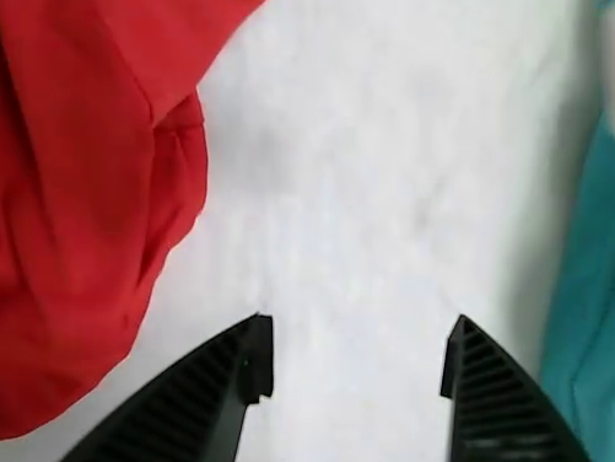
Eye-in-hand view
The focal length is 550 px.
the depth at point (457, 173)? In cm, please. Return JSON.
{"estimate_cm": 16.8}
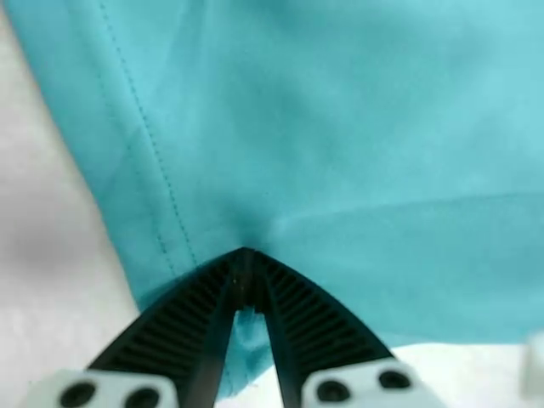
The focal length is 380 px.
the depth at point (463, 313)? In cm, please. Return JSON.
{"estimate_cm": 12.8}
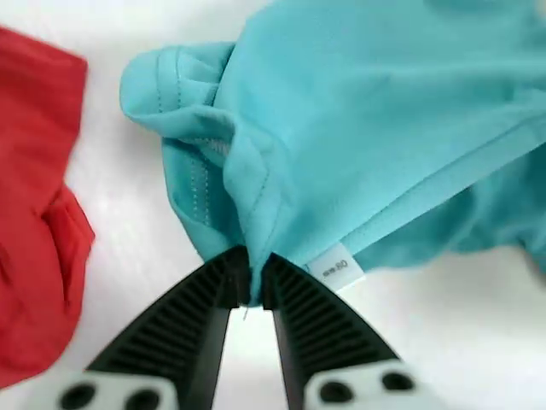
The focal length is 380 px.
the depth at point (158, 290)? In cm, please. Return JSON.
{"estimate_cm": 24.4}
